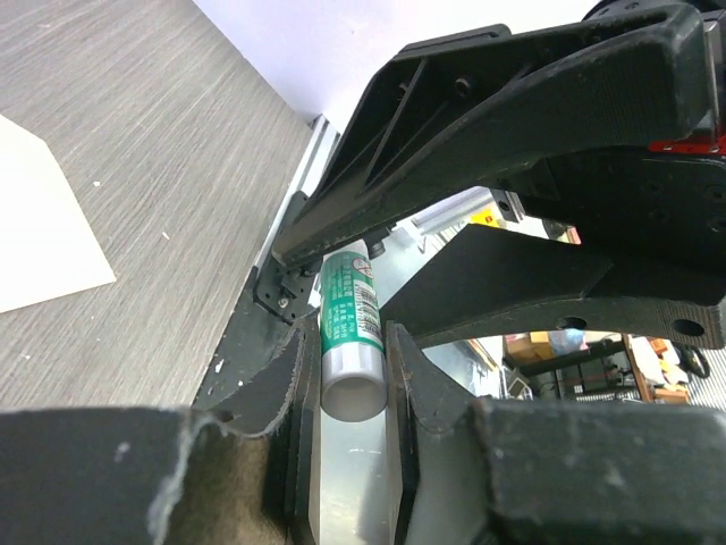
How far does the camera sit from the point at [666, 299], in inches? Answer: Approximately 4.9 inches.
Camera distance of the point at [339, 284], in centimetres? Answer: Approximately 14.3 centimetres.
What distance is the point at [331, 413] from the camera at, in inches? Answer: Approximately 4.7 inches.
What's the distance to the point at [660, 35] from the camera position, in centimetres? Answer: Approximately 7.7 centimetres.
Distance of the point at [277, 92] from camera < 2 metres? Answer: Yes.
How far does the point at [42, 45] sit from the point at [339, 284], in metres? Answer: Approximately 0.444 metres.
